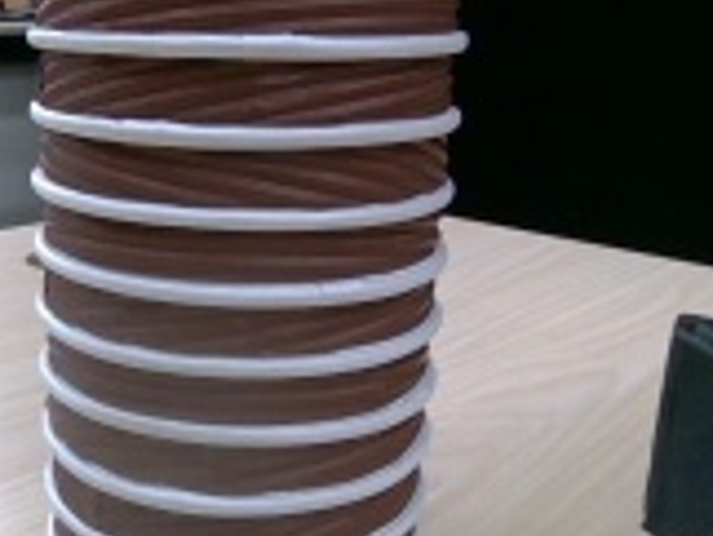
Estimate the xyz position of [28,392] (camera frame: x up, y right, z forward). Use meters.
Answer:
(-0.045, -0.120, 0.335)

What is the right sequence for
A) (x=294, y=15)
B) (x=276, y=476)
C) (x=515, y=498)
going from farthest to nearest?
(x=515, y=498) > (x=276, y=476) > (x=294, y=15)

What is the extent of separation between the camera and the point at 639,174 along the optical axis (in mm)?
801

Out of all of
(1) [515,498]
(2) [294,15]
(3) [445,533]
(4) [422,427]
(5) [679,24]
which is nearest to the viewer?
(2) [294,15]

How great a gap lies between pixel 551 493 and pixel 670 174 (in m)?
0.545

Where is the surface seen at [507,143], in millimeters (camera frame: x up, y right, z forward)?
(106, 124, 868)

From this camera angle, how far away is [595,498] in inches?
11.42

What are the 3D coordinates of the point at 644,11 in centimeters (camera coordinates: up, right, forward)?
(19.2, 20.9, 77.6)

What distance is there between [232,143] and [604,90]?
2.254 ft

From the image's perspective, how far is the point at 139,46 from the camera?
0.520ft

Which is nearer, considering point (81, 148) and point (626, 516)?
point (81, 148)

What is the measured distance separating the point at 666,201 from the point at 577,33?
150mm

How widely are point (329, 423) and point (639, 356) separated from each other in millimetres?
257

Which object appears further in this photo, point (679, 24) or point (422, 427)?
point (679, 24)

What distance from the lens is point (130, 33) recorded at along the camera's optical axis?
0.528 ft

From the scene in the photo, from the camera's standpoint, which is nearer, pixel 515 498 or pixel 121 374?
pixel 121 374

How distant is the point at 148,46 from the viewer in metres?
0.158

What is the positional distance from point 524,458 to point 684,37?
0.537 metres

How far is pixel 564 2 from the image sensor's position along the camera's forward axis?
81.1 cm

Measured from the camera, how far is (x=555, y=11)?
0.817 meters

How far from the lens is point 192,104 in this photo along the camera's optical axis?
0.532 feet

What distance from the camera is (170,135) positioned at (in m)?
0.161
